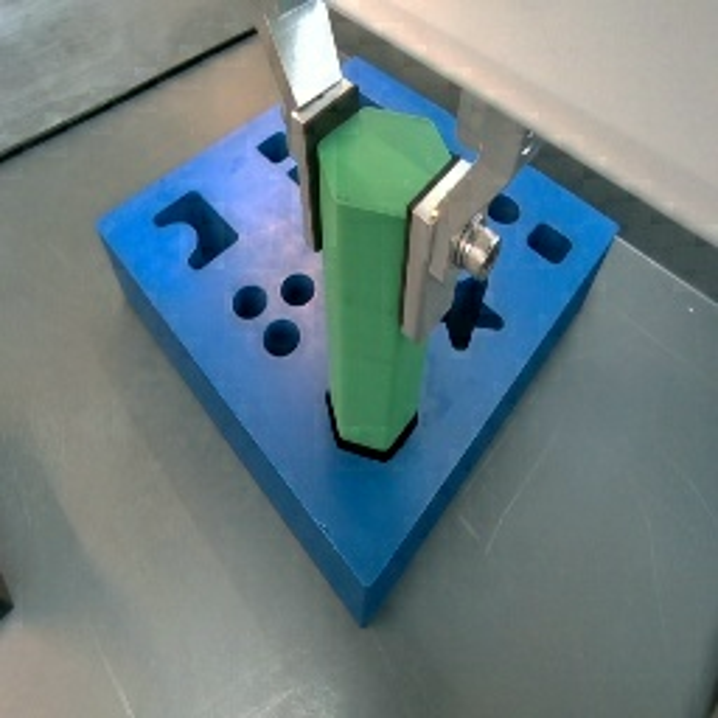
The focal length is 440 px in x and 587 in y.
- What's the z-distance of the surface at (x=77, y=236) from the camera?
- 32.9 centimeters
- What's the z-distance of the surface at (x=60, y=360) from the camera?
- 27.6 centimeters
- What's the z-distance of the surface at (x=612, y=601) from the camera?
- 21.4 centimeters
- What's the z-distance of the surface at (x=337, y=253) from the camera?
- 12.7 centimeters
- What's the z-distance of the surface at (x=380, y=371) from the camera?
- 15.5 centimeters
